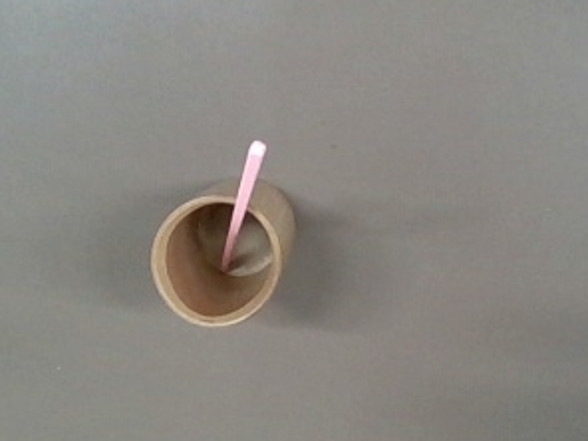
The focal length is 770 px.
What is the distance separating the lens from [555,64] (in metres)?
0.560

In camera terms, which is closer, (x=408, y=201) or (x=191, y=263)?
(x=191, y=263)

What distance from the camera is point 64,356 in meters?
0.625

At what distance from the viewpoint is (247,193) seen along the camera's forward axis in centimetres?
43.3

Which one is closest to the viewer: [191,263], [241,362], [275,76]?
[191,263]

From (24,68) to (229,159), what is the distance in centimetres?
17.0

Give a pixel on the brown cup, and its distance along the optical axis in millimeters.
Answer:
(219, 261), 583 millimeters

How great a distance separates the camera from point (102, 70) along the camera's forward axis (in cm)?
58.4

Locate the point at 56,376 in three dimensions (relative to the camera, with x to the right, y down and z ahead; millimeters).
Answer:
(-191, 126, 629)

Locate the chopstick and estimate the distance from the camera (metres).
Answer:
[255, 163], 0.394 metres

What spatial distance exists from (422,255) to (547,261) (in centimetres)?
9.6

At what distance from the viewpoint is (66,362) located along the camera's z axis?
2.054ft

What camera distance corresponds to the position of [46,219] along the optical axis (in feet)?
1.991

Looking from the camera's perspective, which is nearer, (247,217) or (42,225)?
(247,217)

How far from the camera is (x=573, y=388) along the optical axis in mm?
600

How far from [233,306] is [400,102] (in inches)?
7.88

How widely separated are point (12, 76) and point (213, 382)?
28.4 centimetres

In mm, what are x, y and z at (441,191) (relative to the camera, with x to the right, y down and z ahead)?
(113, -22, 581)

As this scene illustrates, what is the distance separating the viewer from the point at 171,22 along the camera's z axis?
1.885 ft
